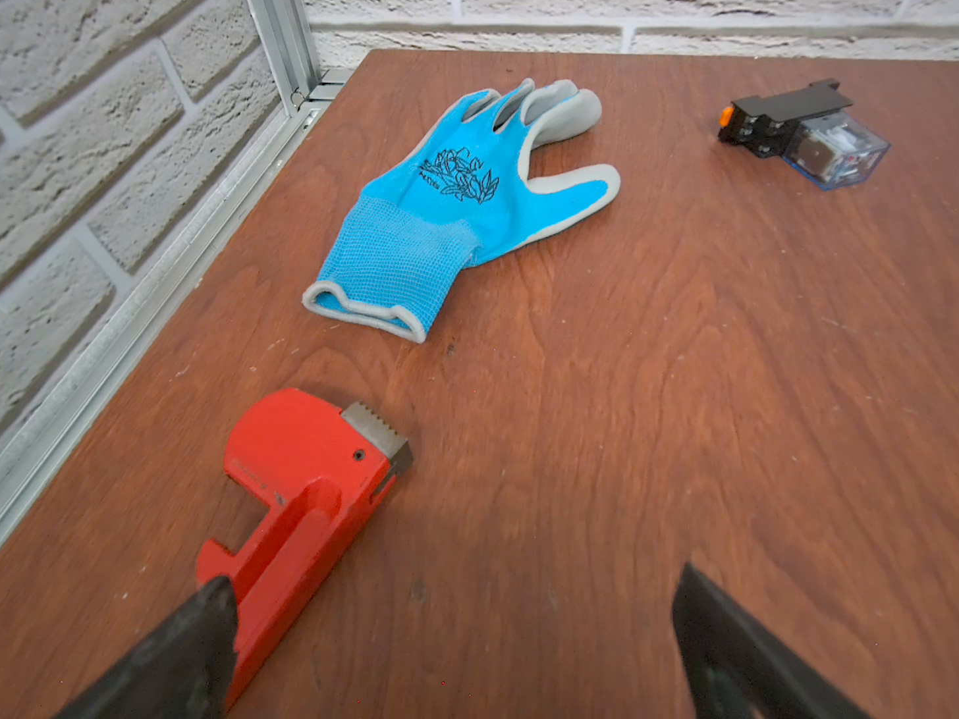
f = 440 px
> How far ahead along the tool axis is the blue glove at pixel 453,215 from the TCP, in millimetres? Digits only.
180
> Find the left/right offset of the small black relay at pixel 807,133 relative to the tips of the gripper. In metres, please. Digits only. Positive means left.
-0.20
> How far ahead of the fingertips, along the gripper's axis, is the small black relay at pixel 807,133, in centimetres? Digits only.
21
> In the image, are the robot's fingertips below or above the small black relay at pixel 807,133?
Below
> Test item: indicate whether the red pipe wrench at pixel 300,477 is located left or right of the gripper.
left
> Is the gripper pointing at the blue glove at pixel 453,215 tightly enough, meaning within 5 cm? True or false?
True
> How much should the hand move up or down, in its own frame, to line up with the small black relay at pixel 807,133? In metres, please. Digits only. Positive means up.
0.07
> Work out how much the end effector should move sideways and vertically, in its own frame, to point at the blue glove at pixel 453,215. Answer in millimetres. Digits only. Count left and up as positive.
3, 33
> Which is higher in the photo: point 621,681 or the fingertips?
The fingertips
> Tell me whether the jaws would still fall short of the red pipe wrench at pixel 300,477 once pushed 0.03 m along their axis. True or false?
True
